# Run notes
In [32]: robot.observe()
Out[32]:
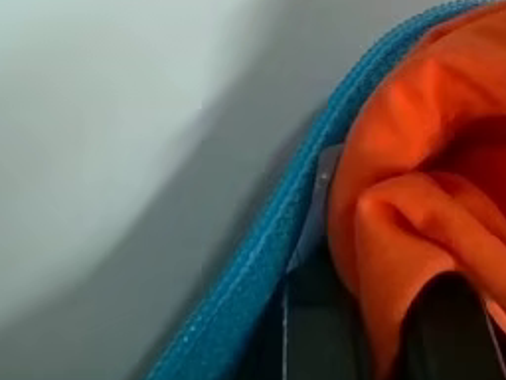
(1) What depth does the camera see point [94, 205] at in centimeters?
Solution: Close to 8.1 centimeters.
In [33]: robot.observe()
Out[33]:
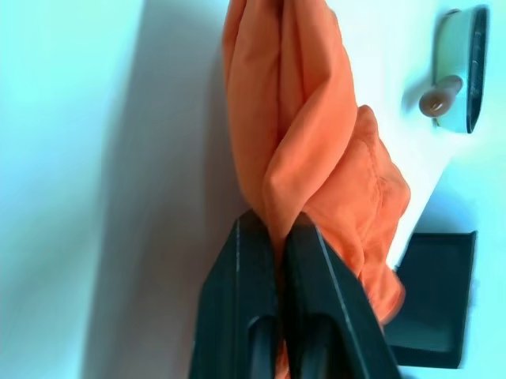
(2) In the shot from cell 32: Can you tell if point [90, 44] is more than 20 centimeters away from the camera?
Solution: no
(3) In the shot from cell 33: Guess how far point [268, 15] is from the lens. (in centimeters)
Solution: Depth: 8.1 centimeters.
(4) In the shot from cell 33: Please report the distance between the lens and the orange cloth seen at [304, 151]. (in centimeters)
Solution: Depth: 7.6 centimeters.
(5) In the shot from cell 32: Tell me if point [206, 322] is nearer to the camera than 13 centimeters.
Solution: yes
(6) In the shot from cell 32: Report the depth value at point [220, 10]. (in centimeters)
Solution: Around 8.7 centimeters.
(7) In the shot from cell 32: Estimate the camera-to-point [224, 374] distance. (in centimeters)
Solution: Point [224, 374] sits about 7.9 centimeters away.
